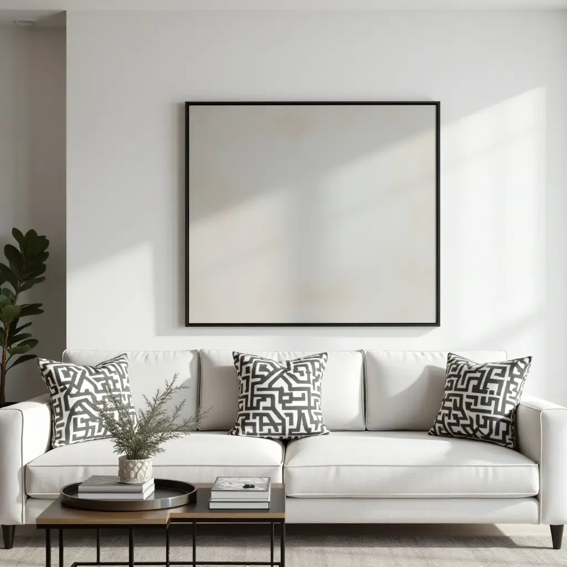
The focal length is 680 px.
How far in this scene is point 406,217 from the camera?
3.93 meters

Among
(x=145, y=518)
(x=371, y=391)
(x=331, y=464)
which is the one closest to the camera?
(x=145, y=518)

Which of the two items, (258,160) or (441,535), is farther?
(258,160)

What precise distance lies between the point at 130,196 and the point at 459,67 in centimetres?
206

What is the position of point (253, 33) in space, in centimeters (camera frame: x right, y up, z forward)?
(-17, 146, 396)

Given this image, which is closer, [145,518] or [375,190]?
[145,518]

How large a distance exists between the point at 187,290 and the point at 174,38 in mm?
1473

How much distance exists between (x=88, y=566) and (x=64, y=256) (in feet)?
7.16

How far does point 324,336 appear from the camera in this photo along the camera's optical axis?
3.94 meters

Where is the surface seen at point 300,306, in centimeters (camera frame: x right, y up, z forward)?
(10, -13, 393)

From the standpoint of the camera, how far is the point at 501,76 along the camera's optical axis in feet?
13.0

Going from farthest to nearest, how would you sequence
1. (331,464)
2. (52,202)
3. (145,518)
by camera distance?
(52,202) > (331,464) > (145,518)

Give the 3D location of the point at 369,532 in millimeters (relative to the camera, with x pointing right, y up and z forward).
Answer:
(407, -1184, 3234)

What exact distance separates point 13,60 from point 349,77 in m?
2.09

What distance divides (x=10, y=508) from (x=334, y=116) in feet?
8.61

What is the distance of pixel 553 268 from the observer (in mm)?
3951

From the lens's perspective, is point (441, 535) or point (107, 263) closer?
point (441, 535)

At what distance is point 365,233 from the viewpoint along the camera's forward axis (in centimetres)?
392

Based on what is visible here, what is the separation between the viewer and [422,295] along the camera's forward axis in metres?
3.92

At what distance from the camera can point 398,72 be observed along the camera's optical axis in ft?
13.0

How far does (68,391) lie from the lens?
319 cm

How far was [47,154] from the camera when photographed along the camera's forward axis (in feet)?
13.9

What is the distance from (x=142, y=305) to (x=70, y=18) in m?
1.72
